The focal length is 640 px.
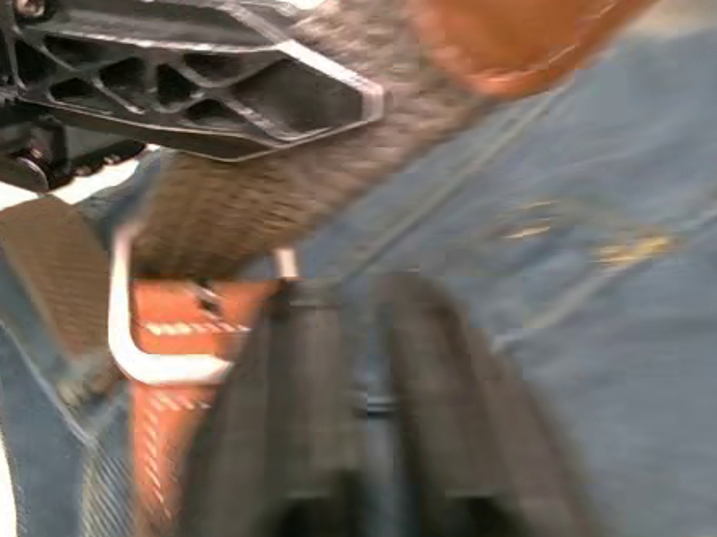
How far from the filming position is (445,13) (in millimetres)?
93

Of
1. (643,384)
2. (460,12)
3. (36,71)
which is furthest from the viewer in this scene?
(643,384)

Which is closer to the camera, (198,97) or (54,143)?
(198,97)

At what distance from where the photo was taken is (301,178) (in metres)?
0.113

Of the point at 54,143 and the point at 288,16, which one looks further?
the point at 54,143

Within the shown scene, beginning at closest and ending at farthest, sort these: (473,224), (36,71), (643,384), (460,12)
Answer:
1. (460,12)
2. (36,71)
3. (643,384)
4. (473,224)

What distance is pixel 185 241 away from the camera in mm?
128

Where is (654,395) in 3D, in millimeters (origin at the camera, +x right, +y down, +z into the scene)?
(75, 32, 166)

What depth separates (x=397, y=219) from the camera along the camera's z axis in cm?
24.1

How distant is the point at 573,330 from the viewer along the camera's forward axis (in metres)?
0.186

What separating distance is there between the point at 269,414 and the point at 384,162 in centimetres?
5.5

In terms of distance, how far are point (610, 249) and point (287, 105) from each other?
0.133 metres

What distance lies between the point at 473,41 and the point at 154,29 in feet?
0.177

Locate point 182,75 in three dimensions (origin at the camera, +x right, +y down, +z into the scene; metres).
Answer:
(-0.031, -0.034, 0.107)

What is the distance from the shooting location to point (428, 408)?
0.069 m

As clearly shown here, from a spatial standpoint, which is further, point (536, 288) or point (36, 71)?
point (536, 288)

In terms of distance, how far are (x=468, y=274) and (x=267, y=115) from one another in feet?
0.408

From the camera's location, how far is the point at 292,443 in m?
0.061

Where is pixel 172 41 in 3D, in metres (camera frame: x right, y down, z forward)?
(-0.031, -0.038, 0.102)

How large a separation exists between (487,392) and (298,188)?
0.191ft

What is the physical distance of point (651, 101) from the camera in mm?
233

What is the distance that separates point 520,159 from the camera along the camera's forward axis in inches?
9.40

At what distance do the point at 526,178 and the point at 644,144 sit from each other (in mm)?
40
